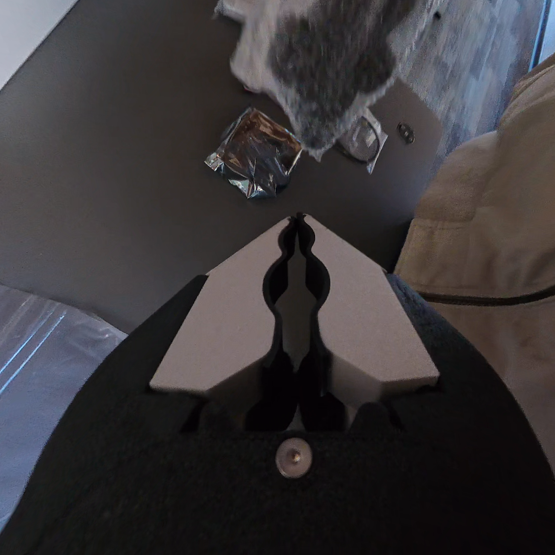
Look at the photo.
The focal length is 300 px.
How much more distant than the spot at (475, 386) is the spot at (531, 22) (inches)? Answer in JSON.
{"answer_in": 83.6}
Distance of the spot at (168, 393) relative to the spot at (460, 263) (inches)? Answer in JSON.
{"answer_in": 9.4}
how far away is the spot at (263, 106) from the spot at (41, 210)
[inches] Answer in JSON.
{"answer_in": 8.7}
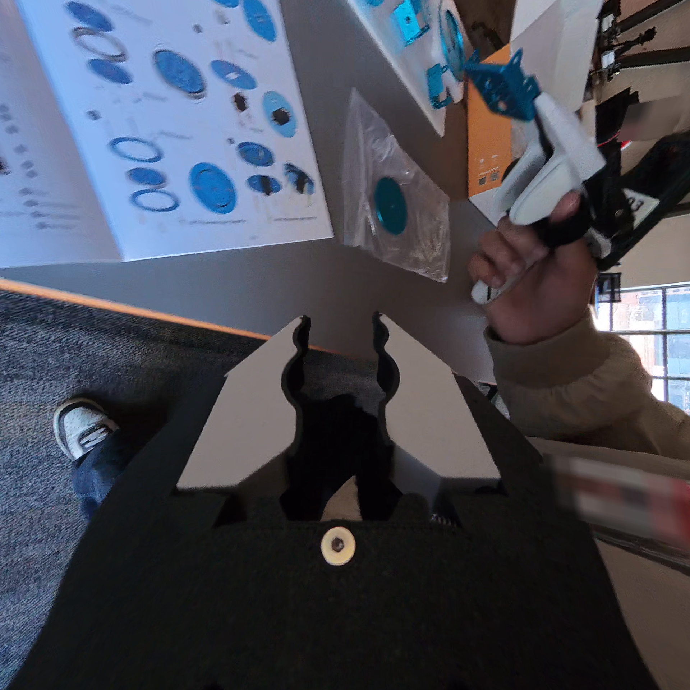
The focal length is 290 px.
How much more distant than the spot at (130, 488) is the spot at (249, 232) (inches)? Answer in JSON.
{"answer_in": 7.9}
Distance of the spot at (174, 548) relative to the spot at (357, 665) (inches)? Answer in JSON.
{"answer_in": 1.4}
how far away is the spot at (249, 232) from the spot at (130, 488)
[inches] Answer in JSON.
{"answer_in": 9.7}
